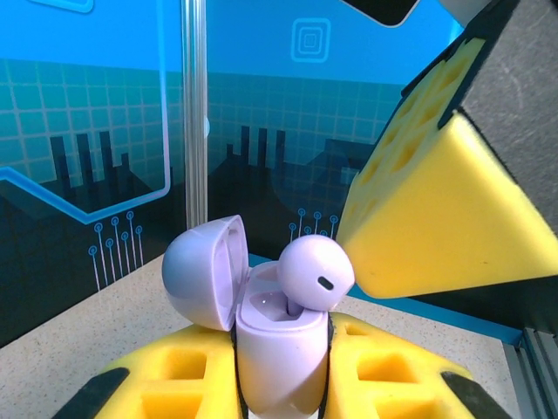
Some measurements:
Question: Versus the lilac earbud, is the lid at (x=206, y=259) further right or further left in the image? Format: JSON
Answer: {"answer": "left"}

Question: Can you tell me if the lilac earbud is too wide for a gripper that opens to 4 cm? Format: JSON
Answer: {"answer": false}

